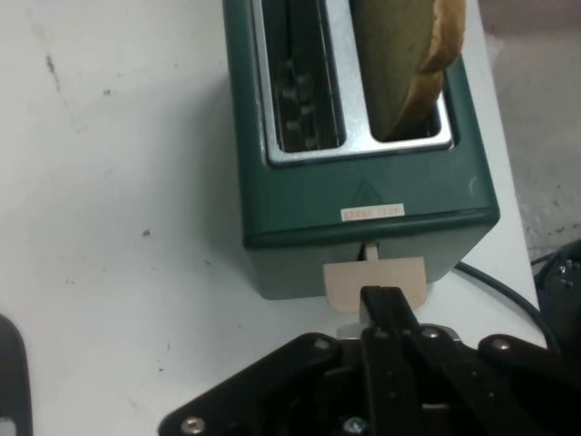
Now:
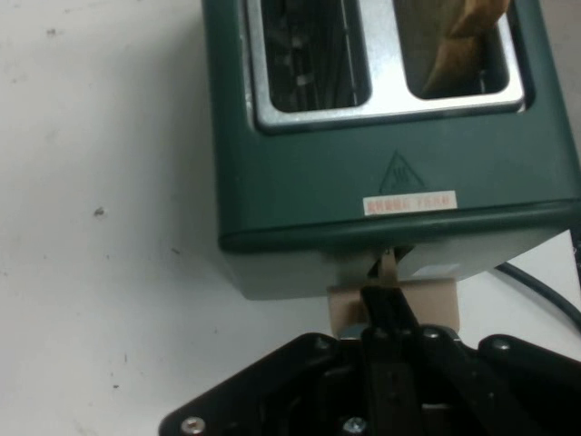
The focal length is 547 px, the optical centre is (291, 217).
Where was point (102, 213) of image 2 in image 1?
[148, 233]
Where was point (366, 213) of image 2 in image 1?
[343, 220]
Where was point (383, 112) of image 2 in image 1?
[355, 151]
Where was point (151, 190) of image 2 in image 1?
[186, 215]
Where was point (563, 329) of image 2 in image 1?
[520, 321]
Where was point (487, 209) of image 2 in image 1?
[426, 216]
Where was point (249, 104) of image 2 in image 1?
[262, 148]
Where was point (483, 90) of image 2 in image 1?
[428, 134]
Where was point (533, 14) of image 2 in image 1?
[459, 82]
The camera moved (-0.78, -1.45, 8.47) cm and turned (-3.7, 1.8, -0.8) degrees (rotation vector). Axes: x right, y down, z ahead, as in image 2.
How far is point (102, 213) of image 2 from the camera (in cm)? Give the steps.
Same point in image 1: (148, 233)
Lens distortion: small
Without the rotation = (148, 233) rotated by (3.7, -1.8, 0.8) degrees = (129, 196)
Parallax in x = 129 - 102 = 27 px
Pixels from centre = 129 - 291 = -162 px
Depth = (focal length × move right - pixels from centre × move ahead) / parallax = (547 × (-0.78) - (-162) × 8.47) / 27 = (-426.66 - (-1372.14)) / 27 = 945.48 / 27 = 35.0 cm
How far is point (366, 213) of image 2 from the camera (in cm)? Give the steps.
Same point in image 1: (343, 220)
Lens distortion: small
Without the rotation = (343, 220) rotated by (3.7, -1.8, 0.8) degrees = (326, 185)
Parallax in x = 326 - 366 = -40 px
Pixels from centre = 326 - 291 = 35 px
Depth = (focal length × move right - pixels from centre × move ahead) / parallax = (547 × (-0.78) - 35 × 8.47) / (-40) = (-426.66 - 296.45) / (-40) = -723.11 / (-40) = 18.1 cm
